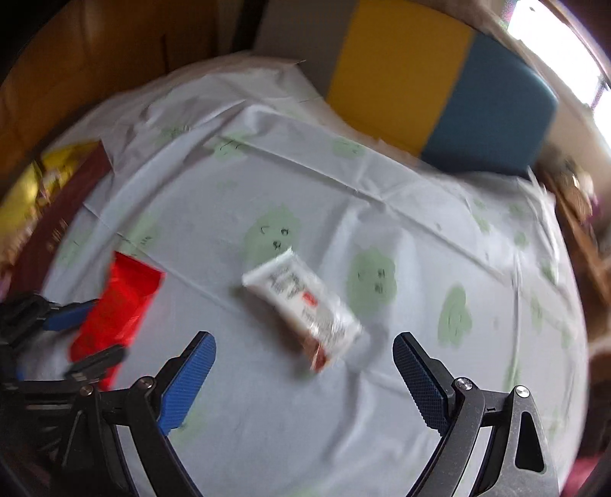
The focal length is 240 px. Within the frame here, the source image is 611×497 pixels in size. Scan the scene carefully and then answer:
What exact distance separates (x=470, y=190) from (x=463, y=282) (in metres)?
0.475

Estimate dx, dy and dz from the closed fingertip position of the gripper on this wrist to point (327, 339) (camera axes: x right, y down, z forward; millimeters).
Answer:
(15, 13, 26)

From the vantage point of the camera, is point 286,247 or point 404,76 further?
point 404,76

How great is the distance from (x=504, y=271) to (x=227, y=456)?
1.180ft

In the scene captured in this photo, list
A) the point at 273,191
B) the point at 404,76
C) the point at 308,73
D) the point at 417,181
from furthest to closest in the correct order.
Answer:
the point at 308,73 → the point at 404,76 → the point at 417,181 → the point at 273,191

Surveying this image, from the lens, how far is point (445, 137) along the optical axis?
570 millimetres

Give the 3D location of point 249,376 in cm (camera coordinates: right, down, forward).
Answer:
(-3.8, 7.6, 14.9)

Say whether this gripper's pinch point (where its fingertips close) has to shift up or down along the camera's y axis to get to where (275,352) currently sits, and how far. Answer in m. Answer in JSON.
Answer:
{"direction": "down", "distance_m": 0.024}

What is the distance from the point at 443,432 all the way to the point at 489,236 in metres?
0.306

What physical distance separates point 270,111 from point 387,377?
1.275 ft

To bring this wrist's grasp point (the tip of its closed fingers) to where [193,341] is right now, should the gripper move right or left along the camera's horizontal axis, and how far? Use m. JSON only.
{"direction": "left", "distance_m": 0.053}

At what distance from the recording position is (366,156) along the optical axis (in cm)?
27.5

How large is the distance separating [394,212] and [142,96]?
58.5 cm

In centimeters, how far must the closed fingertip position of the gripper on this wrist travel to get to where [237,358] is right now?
6.0

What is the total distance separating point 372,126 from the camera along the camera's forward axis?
2.201ft

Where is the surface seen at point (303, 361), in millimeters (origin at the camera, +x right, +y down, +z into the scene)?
(0, 67, 160)

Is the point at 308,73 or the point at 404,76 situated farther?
the point at 308,73

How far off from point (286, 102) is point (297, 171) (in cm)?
30.9

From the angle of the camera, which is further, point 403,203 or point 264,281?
point 403,203

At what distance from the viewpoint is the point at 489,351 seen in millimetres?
177

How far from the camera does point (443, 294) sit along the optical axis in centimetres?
20.0

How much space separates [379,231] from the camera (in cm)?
22.1

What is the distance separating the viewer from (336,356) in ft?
0.513

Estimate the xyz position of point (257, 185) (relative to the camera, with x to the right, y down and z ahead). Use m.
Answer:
(-0.047, -0.082, 0.225)

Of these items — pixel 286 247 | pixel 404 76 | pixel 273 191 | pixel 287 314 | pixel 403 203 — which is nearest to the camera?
pixel 287 314

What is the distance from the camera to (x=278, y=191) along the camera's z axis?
226 millimetres

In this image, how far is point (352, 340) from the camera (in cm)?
16.7
